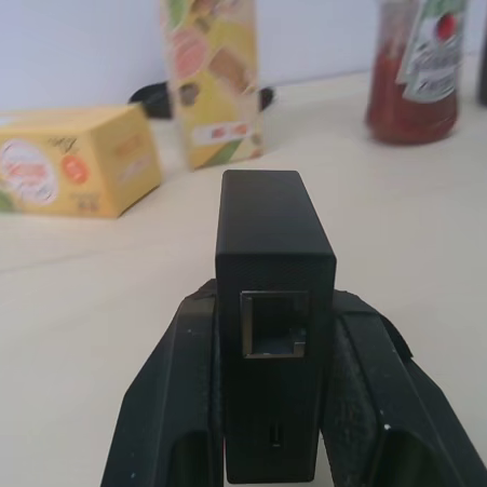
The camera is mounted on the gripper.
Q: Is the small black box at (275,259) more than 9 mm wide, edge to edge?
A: yes
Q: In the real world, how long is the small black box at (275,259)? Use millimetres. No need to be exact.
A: about 74 mm
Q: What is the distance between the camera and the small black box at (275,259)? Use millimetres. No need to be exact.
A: about 69 mm
